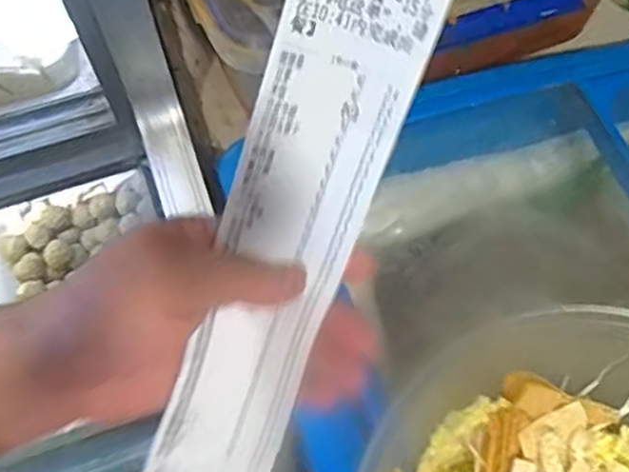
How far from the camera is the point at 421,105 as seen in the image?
0.635 metres

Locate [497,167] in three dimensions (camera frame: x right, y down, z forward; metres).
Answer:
(0.179, -0.068, 0.676)

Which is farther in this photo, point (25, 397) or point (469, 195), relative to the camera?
point (469, 195)

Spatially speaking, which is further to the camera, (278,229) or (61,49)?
(61,49)

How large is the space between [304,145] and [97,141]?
1.636ft

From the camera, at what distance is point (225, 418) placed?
31.8 centimetres

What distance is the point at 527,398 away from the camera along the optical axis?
1.517ft

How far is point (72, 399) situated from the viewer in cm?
28.2

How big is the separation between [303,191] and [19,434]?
153mm

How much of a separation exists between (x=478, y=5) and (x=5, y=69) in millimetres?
447

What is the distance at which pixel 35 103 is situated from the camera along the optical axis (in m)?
0.738

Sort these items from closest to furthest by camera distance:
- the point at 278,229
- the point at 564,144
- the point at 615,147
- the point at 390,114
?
the point at 390,114 → the point at 278,229 → the point at 615,147 → the point at 564,144

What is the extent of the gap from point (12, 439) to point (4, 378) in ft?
0.104

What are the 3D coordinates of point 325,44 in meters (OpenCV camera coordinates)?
(0.004, -0.070, 0.253)

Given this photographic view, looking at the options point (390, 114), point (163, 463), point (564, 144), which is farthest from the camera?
point (564, 144)

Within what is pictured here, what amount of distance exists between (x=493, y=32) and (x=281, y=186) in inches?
17.41

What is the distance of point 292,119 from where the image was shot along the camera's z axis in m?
0.265

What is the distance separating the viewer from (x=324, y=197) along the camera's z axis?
0.919 feet

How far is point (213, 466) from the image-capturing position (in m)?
0.323

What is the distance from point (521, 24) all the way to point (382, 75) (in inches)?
17.81

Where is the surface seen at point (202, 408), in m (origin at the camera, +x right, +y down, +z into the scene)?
(-0.049, 0.077, 0.313)

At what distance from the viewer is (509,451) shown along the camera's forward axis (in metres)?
0.452

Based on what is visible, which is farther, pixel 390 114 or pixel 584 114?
pixel 584 114
